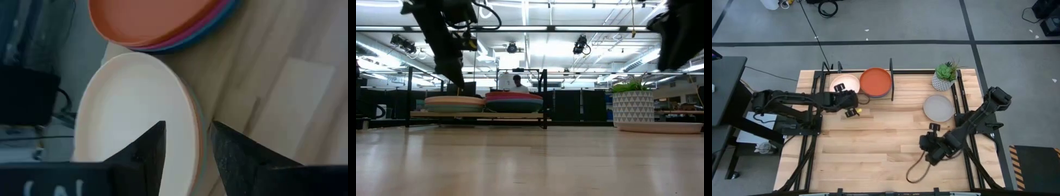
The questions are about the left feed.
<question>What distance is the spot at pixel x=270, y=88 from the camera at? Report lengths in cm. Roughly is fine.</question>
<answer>19</answer>
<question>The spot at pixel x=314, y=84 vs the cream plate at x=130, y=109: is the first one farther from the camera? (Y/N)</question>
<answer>N</answer>
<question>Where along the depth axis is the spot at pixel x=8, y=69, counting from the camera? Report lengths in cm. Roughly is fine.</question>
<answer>151</answer>
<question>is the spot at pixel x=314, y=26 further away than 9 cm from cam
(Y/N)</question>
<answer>Y</answer>
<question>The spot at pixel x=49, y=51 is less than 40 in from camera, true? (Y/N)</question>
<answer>N</answer>
